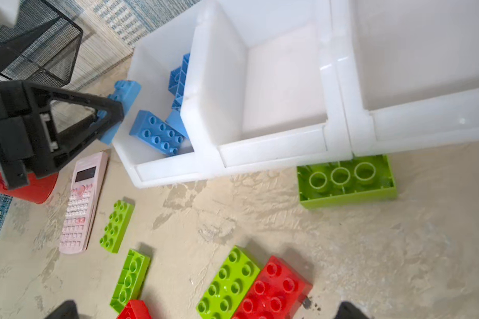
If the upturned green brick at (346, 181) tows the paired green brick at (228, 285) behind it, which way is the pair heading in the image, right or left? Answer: right
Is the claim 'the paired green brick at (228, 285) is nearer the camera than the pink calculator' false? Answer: no
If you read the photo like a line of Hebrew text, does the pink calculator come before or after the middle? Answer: after
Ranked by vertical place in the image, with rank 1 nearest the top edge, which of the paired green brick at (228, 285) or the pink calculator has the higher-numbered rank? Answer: the paired green brick
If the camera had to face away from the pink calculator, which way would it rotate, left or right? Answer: right
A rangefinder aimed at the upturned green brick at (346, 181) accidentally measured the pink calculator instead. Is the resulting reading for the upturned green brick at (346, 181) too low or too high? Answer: too high
